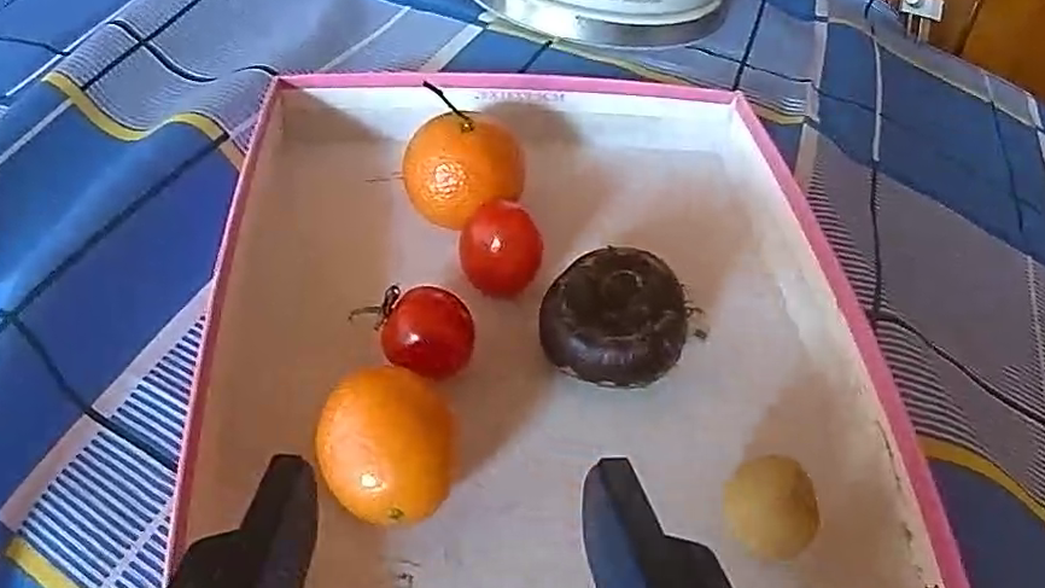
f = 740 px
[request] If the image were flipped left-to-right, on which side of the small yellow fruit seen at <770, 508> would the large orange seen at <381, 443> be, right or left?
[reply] right
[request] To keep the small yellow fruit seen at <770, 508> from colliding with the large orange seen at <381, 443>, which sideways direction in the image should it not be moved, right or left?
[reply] left
